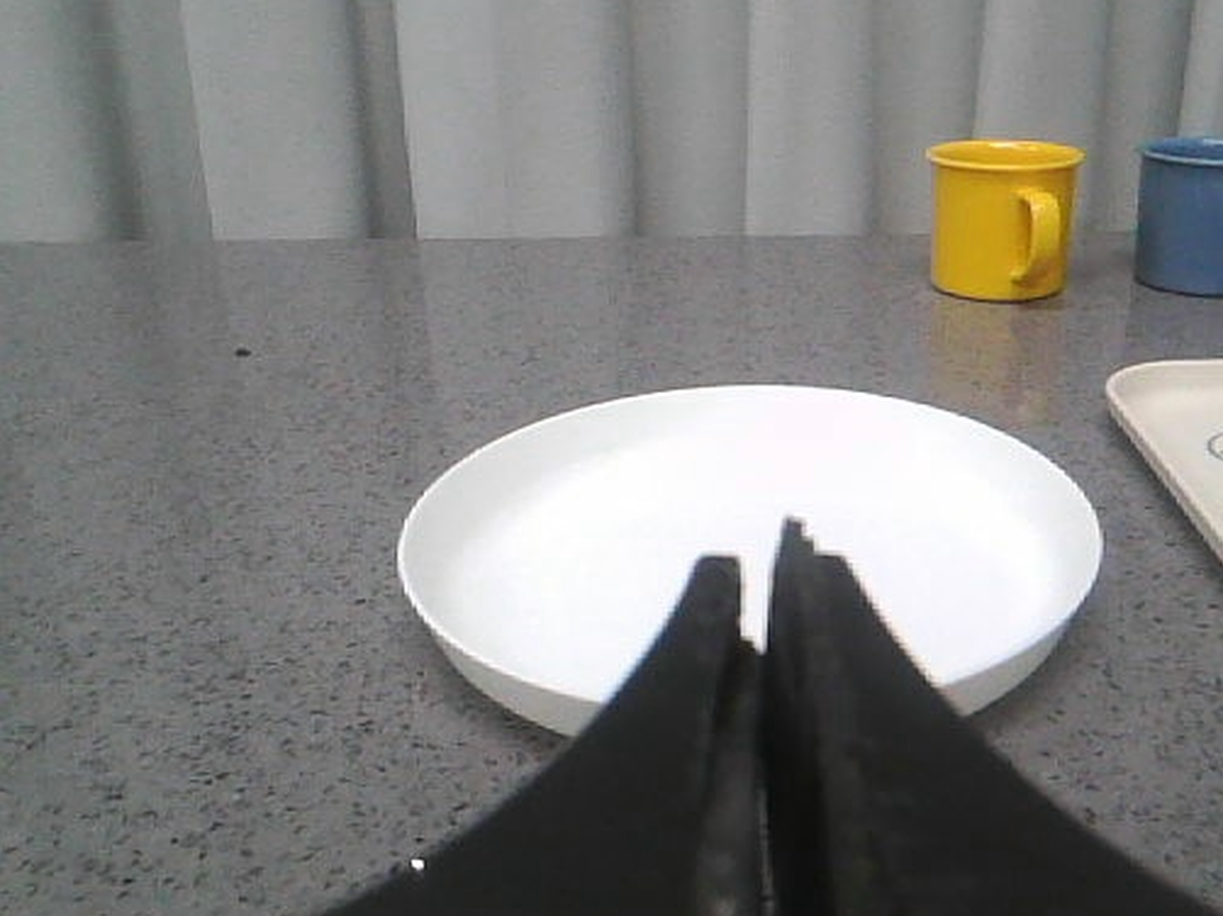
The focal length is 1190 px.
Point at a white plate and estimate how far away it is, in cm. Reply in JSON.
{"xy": [559, 544], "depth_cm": 34.8}
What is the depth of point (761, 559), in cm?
34.6
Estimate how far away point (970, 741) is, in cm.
8.3
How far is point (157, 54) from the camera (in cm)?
70.6
